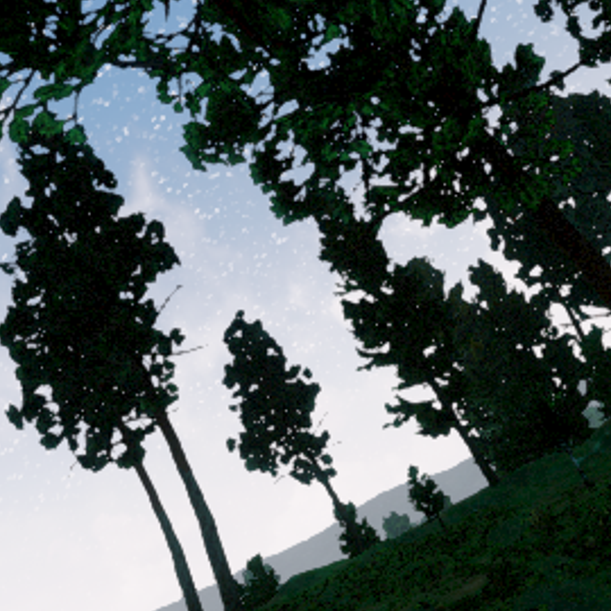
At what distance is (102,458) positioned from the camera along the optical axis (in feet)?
149

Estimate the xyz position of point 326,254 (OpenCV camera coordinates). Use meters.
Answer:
(1.61, -3.78, 52.97)

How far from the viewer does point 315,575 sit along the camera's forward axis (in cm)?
3899

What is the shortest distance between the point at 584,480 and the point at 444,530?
7126mm

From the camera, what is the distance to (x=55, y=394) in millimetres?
49071

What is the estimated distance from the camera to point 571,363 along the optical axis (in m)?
64.6

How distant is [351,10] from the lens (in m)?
4.30

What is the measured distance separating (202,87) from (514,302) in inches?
2501

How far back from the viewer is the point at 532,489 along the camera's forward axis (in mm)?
41932

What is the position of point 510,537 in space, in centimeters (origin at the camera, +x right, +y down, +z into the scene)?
(854, 962, 3039)

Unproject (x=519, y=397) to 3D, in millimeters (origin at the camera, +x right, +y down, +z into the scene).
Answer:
(17592, 7462, 59614)

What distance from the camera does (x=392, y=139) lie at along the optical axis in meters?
18.0

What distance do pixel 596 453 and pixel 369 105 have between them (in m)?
39.9

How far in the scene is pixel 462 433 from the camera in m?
47.7

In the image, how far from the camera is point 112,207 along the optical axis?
41.8 m
